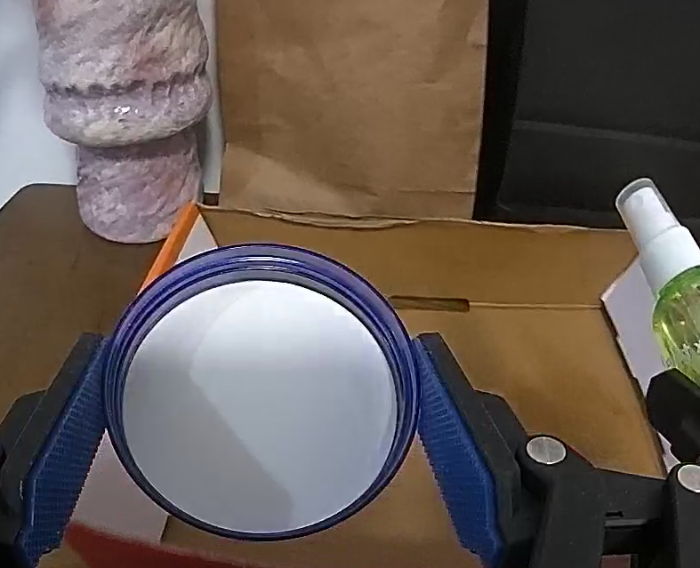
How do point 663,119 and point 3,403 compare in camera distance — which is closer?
point 3,403

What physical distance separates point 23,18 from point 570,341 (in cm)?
52.7

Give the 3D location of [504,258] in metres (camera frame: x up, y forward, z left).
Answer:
(0.015, 0.357, -0.104)

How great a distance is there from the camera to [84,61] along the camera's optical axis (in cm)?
29.8

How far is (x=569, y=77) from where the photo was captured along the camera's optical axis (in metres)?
0.32

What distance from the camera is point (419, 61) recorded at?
0.36m

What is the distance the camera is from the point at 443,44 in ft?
1.15

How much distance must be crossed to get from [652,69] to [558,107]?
0.08 m

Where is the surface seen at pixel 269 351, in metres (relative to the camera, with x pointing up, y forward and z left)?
(-0.014, 0.115, 0.017)

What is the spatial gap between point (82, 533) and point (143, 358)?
0.348 ft

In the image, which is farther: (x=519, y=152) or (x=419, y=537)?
(x=519, y=152)

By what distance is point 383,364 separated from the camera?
0.379ft

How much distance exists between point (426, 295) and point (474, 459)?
302 mm

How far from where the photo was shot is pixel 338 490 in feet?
0.35

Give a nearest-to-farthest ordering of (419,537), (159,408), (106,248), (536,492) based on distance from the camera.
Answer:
(536,492)
(159,408)
(419,537)
(106,248)

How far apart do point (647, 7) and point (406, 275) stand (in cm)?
24.6

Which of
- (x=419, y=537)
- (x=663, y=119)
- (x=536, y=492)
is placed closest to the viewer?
(x=536, y=492)

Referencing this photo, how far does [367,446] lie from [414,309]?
26.5cm

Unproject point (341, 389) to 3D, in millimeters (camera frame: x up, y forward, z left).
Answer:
(-22, 113, 1)

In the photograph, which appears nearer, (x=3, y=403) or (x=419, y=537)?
(x=419, y=537)

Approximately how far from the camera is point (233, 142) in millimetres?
420

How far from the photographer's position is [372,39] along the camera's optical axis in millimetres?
350

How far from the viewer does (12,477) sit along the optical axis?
0.205ft
